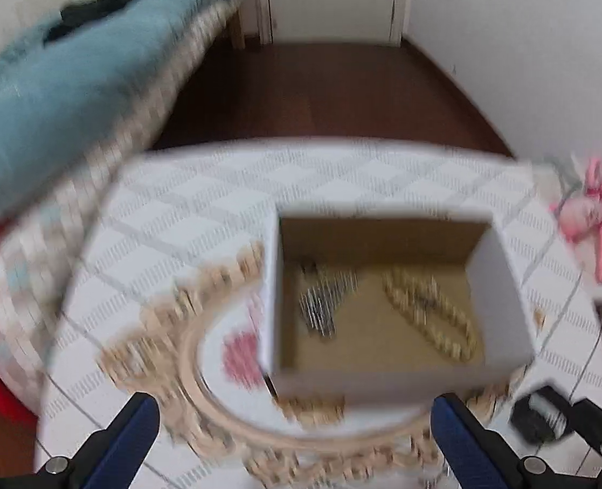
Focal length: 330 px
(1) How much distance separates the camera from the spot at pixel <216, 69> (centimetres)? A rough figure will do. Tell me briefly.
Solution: The camera is separated from the spot at pixel <216, 69> by 163 cm.
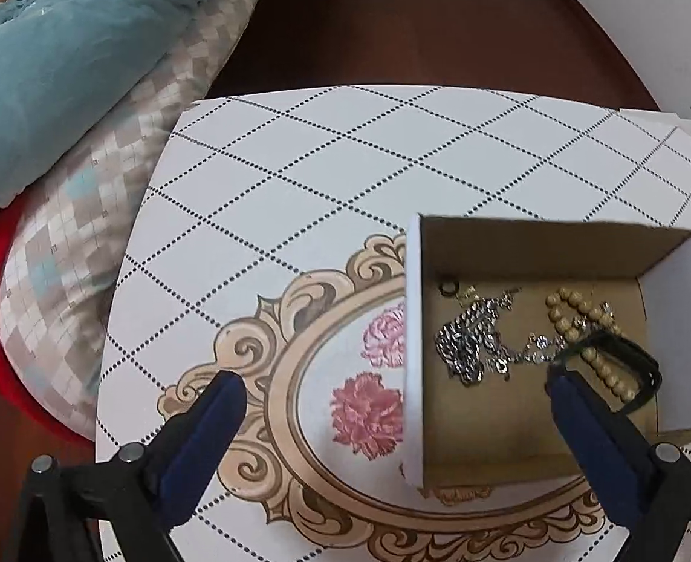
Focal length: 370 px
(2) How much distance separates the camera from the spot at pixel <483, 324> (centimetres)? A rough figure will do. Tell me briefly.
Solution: The camera is separated from the spot at pixel <483, 324> by 21 cm.
